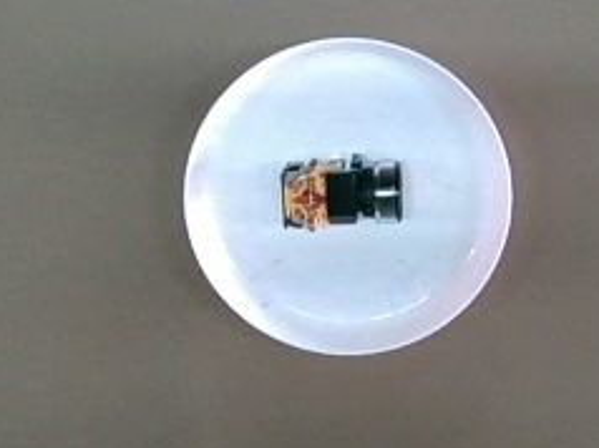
Edge to edge, how wide is the plate at (358, 288)? Write numbers in words.
Answer: nineteen centimetres
